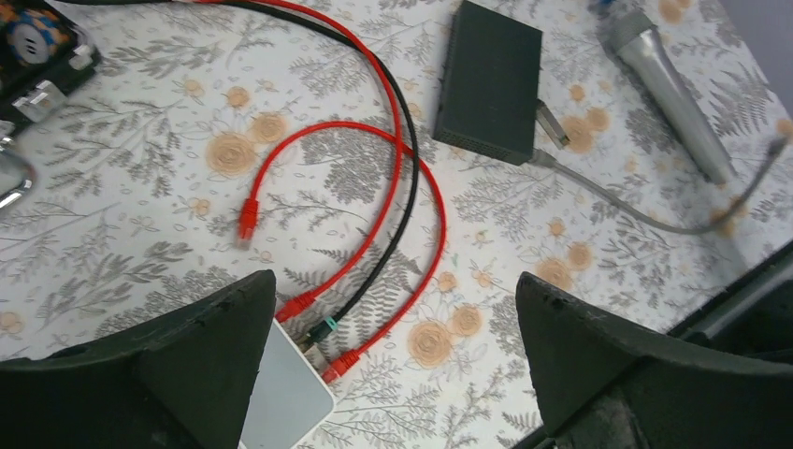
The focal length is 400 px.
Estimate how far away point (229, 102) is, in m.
0.35
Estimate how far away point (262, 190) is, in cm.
34.5
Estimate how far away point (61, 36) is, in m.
0.29
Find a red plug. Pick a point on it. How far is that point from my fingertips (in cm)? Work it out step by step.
Where the fingertips would meet: pixel (392, 279), depth ≈ 14.9 cm
Red plug: pixel (249, 214), depth ≈ 32.4 cm
Forward = object depth − fingertip depth = 32.4 − 14.9 = 17.5 cm
Right of the fingertips ≈ -11.8 cm
Down from the fingertips ≈ -3.0 cm
Distance = √(forward² + right² + down²) = √(17.5² + (-11.8)² + (-3.0)²) = 21.3 cm
